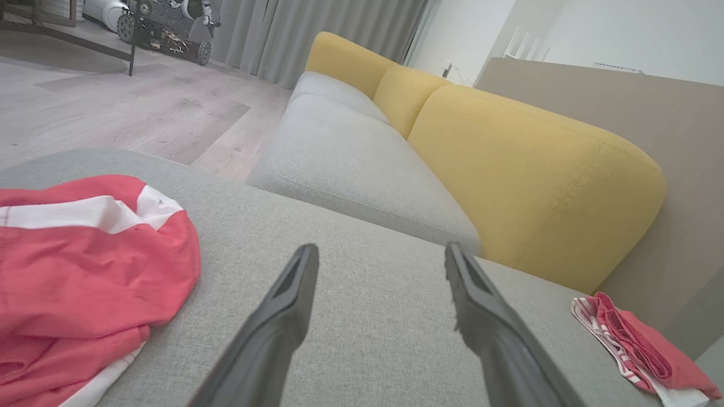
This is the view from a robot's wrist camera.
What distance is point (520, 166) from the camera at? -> about 81.0 cm
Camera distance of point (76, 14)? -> about 244.3 cm
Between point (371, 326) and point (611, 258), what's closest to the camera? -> point (371, 326)
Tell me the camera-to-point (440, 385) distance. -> about 25.9 cm
